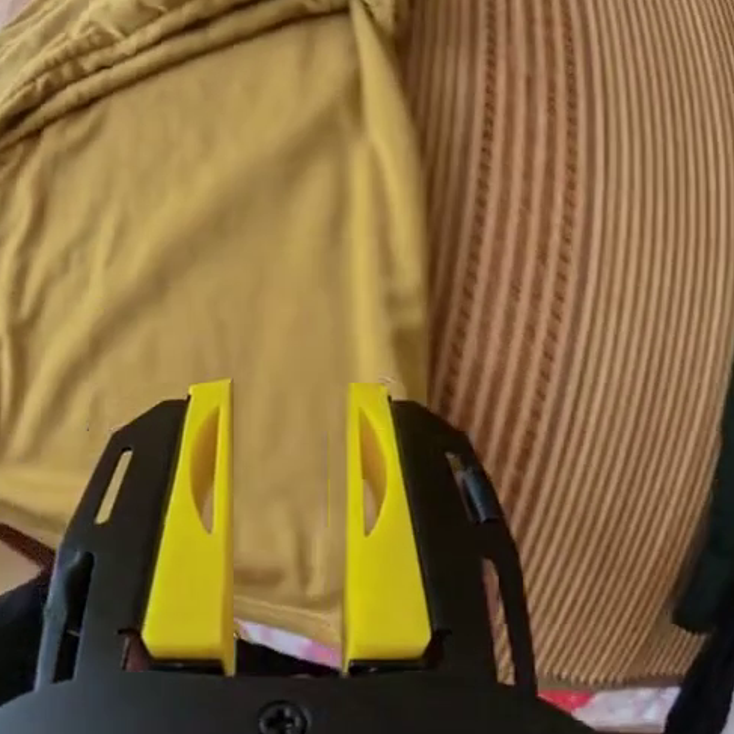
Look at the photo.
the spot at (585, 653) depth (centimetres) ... 29.3
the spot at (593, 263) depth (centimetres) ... 28.0
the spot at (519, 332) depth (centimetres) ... 29.0
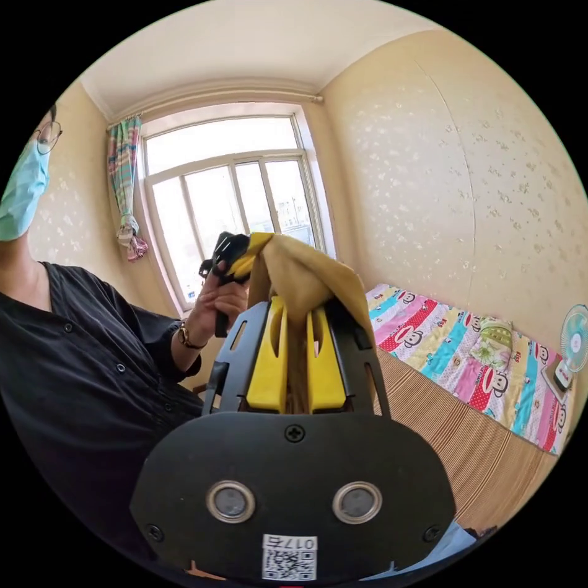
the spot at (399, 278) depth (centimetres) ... 194.0
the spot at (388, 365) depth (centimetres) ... 104.3
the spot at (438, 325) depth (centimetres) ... 121.2
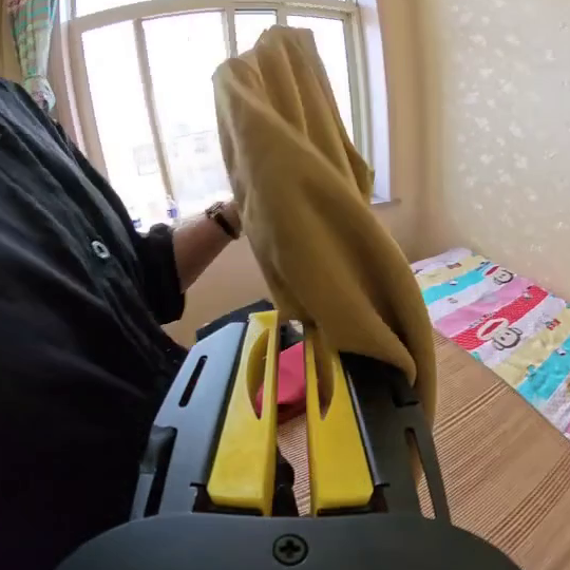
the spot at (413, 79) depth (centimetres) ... 200.8
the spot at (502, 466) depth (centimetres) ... 66.7
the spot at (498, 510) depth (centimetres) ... 54.6
